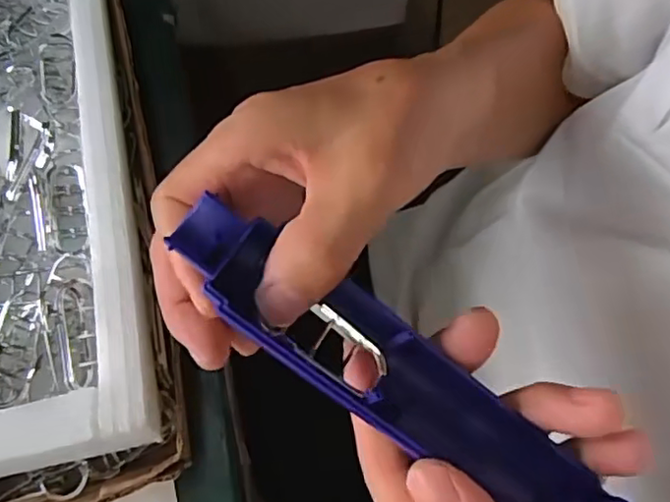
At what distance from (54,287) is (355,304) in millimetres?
148

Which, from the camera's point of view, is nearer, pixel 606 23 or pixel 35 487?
pixel 35 487

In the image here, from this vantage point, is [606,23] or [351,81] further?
[606,23]

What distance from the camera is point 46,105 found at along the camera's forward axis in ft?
1.07

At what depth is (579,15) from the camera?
1.193 ft

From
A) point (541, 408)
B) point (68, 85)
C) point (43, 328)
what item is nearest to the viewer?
point (541, 408)

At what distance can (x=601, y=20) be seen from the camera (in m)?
0.35

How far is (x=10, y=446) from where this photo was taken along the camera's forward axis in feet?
0.81

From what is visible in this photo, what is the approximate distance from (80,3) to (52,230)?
152 mm

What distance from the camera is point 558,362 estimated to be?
0.33 m

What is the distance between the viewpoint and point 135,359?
0.26m

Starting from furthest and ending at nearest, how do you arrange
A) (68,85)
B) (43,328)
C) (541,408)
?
(68,85), (43,328), (541,408)

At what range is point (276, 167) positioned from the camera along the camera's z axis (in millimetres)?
218

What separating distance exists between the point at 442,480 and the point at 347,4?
30.34 inches

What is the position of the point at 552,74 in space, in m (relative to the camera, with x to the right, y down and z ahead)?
(0.122, -0.102, 0.358)

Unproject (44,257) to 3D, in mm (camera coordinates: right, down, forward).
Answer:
(-147, 4, 293)

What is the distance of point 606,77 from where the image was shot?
36.1 centimetres

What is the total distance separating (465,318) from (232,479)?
0.563ft

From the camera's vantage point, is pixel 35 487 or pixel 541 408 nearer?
pixel 541 408

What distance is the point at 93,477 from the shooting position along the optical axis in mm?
303

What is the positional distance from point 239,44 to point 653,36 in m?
0.62

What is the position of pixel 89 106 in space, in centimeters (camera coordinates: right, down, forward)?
(-13.6, -8.0, 31.6)

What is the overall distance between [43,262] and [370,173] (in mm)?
183
